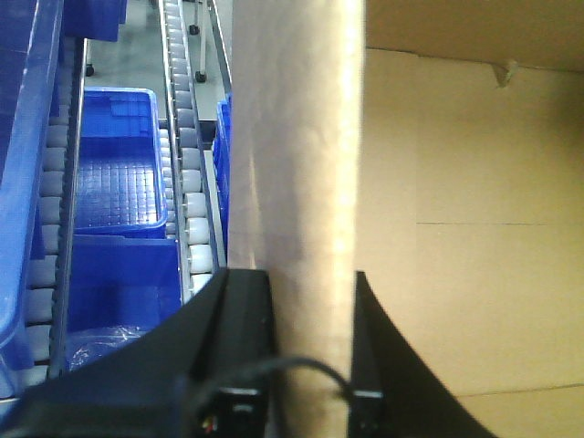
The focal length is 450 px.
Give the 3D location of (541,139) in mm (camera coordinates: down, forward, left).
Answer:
(-48, 371, -213)

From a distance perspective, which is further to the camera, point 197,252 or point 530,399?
point 197,252

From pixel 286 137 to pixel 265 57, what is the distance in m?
0.034

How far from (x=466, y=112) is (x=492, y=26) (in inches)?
2.80

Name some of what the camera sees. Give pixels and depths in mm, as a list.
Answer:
- box (474, 229): 348 mm

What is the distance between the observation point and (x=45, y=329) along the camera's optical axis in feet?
1.373

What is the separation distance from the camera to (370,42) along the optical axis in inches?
12.46

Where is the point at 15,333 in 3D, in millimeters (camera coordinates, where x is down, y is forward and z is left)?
(84, 282, 164)

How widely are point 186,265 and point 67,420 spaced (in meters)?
0.452

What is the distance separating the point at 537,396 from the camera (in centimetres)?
33.7

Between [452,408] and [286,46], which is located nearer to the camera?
[452,408]

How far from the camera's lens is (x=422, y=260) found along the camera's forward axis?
334mm

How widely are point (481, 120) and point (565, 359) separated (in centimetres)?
19.6

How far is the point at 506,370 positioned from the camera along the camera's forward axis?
13.38 inches

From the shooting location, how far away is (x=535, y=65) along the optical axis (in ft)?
1.189

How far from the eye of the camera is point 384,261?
12.92 inches

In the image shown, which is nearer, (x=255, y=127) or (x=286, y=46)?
(x=286, y=46)

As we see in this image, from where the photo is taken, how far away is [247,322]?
0.092m
